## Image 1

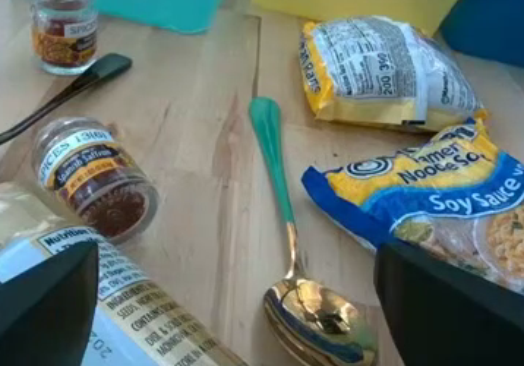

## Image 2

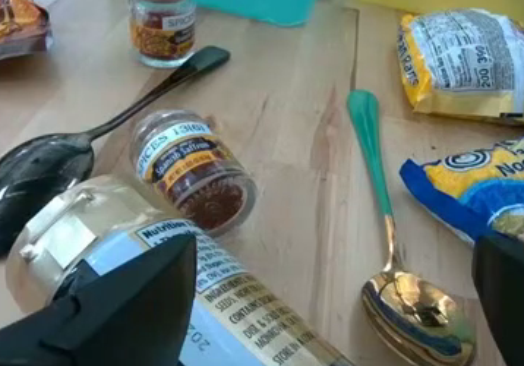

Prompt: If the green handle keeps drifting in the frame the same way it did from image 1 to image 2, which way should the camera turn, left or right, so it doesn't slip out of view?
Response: right

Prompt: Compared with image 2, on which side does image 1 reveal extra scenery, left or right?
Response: right

